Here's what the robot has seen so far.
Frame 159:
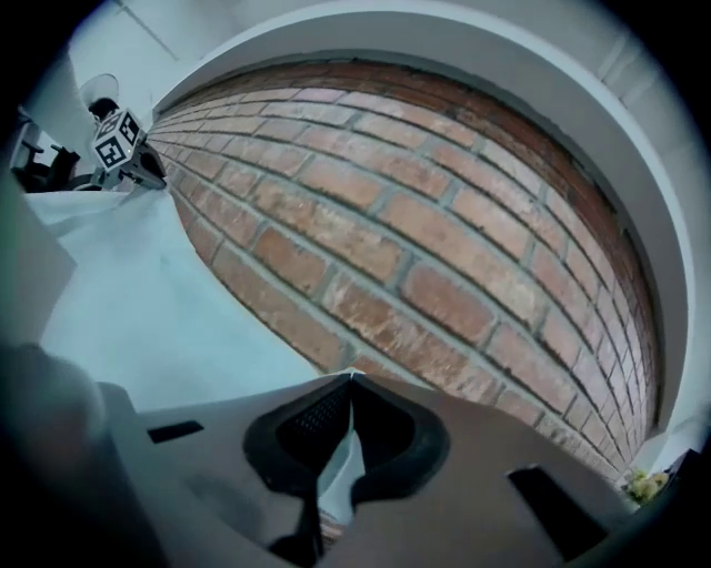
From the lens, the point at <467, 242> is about 6 inches away.
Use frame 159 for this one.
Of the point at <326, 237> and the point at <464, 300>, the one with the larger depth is the point at <326, 237>.
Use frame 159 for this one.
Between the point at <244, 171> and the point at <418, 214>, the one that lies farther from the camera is the point at <244, 171>.
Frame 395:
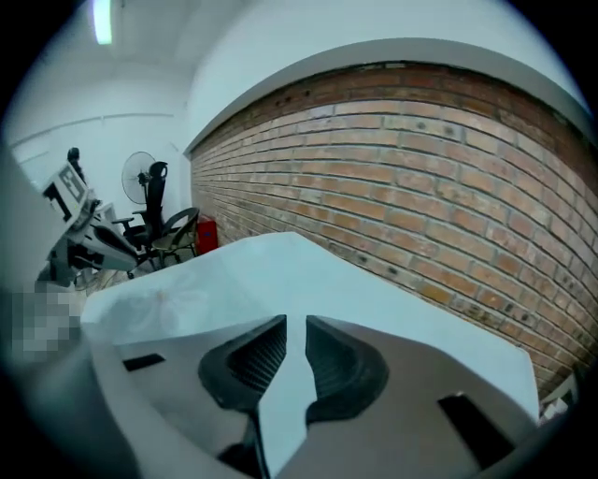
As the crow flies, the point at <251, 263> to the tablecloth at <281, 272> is 3 inches.
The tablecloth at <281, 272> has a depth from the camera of 13 inches.
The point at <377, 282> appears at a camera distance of 13 inches.
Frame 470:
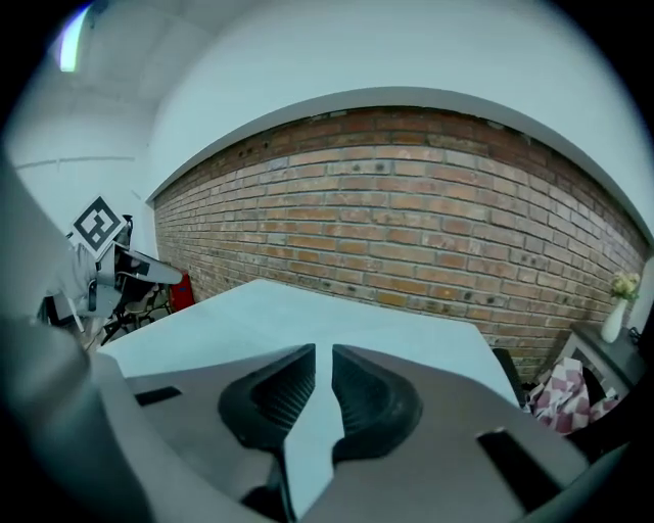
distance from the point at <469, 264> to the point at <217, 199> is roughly 52 inches
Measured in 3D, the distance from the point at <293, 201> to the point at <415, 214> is 19 inches.
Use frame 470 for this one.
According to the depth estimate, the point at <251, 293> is 20 inches from the camera.
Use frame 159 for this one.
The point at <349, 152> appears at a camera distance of 7 inches.
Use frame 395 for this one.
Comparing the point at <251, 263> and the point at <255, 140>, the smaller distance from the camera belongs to the point at <251, 263>.
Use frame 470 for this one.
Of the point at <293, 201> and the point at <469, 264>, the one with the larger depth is the point at <293, 201>.
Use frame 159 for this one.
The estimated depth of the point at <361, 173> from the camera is 7 inches.
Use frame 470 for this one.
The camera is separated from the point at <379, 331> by 13 inches.
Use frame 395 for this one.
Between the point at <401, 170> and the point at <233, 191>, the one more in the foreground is the point at <401, 170>.
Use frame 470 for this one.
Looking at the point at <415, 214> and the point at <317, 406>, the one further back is the point at <415, 214>.
